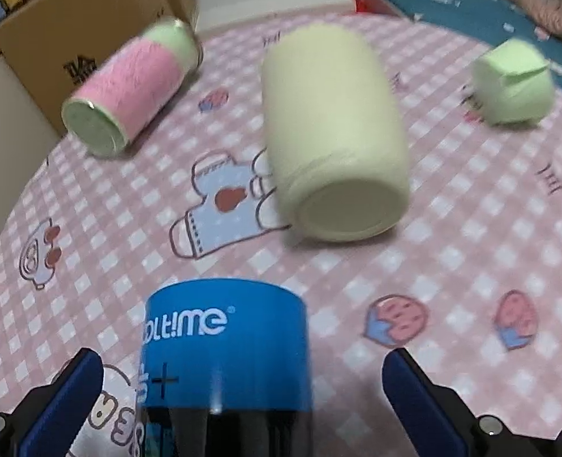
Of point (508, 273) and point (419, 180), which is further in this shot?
point (419, 180)

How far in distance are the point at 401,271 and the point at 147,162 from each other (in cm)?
20.2

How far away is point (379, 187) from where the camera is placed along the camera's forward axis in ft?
0.462

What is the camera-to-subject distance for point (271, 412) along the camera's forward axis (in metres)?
0.092

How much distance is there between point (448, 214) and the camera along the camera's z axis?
185mm

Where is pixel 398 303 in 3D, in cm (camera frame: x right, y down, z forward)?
(5.9, 3.6, 16.2)

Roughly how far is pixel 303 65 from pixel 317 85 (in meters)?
0.019

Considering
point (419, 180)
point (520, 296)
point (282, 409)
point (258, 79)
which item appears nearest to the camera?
point (282, 409)

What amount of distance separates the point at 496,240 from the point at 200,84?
0.283 meters

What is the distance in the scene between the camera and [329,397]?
142 mm

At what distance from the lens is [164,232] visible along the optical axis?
213 mm

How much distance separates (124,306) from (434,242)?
181 millimetres

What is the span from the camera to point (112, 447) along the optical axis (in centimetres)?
13.7

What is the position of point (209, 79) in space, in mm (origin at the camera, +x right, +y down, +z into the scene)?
(-67, -147, 314)

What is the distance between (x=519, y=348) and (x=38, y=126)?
4.026 ft

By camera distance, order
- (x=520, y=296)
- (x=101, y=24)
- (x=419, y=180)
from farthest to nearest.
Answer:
(x=101, y=24)
(x=419, y=180)
(x=520, y=296)

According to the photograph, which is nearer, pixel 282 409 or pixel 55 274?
pixel 282 409

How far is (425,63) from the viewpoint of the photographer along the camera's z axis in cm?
27.7

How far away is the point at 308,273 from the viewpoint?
0.180m

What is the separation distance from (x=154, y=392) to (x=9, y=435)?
0.160 ft

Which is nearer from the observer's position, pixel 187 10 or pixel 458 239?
pixel 458 239

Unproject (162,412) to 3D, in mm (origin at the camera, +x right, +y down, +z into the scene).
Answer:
(-34, 55, 89)

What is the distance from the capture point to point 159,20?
85.8 centimetres
